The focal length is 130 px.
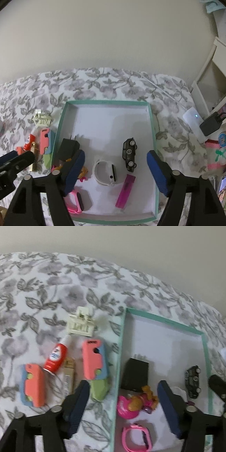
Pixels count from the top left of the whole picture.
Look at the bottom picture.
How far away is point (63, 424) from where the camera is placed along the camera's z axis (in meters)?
0.064

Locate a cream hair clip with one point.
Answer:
(82,324)

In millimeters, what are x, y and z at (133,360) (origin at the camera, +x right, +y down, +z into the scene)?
(35, 37, 227)

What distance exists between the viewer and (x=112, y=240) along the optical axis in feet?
1.105

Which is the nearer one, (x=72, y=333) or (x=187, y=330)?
(x=72, y=333)

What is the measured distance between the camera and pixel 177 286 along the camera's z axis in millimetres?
423

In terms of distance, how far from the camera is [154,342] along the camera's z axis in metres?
0.285

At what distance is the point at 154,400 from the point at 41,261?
1.567 feet

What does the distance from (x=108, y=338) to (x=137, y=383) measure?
0.106 metres

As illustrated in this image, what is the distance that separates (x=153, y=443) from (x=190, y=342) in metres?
0.264

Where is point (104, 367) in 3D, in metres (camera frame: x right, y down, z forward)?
(-0.014, 0.047, 0.221)

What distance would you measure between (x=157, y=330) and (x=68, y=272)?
0.922 ft

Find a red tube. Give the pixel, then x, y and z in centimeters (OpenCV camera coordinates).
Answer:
(56, 356), at (-9.3, 2.8, 20.8)

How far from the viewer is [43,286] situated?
0.289 metres

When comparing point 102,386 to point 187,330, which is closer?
point 102,386

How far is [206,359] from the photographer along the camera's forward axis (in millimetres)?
278

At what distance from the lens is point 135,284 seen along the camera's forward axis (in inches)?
14.29

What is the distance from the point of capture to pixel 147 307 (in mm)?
330
